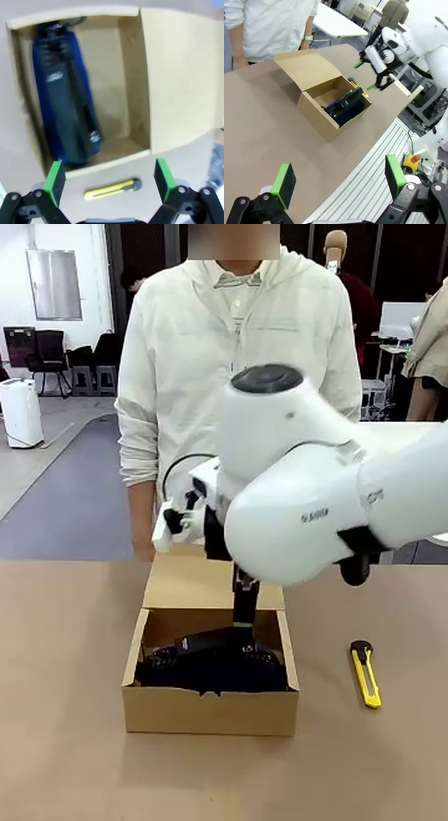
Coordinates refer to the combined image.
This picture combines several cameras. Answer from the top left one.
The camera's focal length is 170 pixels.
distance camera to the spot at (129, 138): 34.7 cm
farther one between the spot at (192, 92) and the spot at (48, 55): The spot at (192, 92)
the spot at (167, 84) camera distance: 25.7 cm
